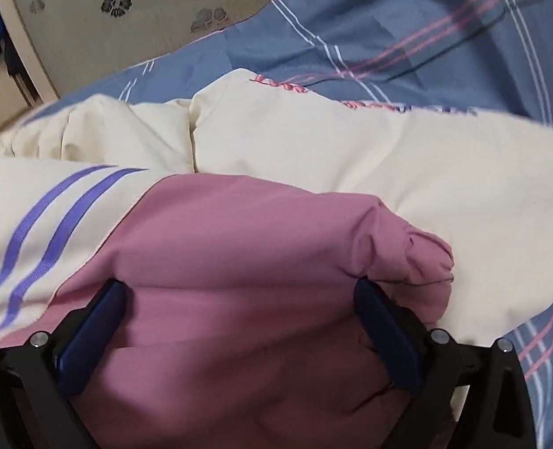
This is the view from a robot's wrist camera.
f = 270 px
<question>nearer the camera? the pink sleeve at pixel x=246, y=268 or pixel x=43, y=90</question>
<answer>The closer one is the pink sleeve at pixel x=246, y=268.</answer>
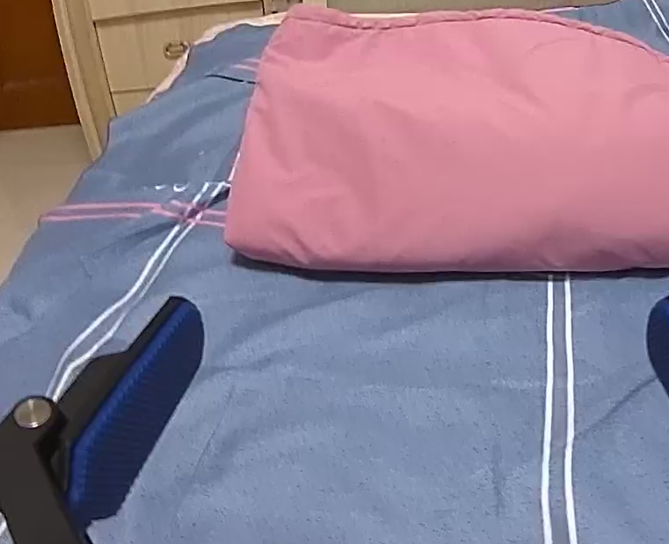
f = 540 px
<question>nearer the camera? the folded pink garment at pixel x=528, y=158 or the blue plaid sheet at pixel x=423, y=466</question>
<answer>The closer one is the blue plaid sheet.</answer>
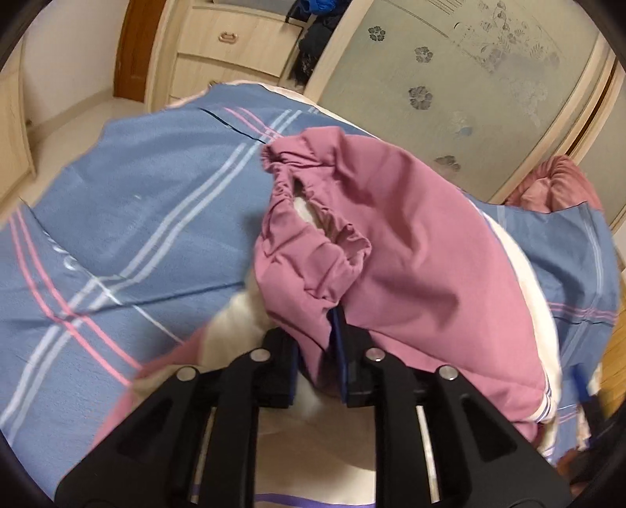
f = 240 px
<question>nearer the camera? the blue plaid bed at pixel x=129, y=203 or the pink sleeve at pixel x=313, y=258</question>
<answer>The closer one is the pink sleeve.</answer>
